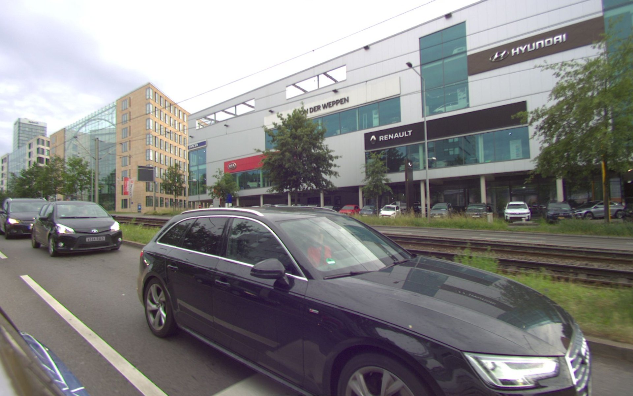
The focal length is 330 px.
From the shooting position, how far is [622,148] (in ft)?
56.2

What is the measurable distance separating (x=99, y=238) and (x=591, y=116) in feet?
74.3

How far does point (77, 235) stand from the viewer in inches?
349

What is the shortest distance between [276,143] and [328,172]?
248 inches

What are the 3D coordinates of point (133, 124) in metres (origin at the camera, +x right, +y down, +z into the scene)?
(-42.94, -16.99, 79.07)

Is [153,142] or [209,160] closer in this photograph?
[209,160]

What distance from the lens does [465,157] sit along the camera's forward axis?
32723 millimetres

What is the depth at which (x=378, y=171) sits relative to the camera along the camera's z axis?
91.7 ft

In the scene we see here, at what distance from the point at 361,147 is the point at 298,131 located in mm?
12084

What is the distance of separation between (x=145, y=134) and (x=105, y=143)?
49022 mm

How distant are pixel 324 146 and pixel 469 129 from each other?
14.6 meters

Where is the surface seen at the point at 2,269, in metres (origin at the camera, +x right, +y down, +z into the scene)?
(-6.84, 1.56, 7.27)

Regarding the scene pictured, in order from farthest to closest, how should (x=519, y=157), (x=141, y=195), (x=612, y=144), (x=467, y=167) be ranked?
(x=141, y=195), (x=467, y=167), (x=519, y=157), (x=612, y=144)

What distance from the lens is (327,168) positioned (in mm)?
32641

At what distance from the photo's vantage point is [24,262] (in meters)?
8.18

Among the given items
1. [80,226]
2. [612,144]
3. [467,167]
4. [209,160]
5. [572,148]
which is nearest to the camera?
[80,226]

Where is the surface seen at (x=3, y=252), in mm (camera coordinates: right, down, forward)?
(-9051, 1600, 9652)

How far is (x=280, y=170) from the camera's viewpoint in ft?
106

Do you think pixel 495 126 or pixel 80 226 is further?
pixel 495 126

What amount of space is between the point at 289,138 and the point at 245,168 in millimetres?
22528

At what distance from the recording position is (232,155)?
56252 millimetres

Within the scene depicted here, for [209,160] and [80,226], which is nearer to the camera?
[80,226]

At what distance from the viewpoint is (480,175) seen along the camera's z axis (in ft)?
110
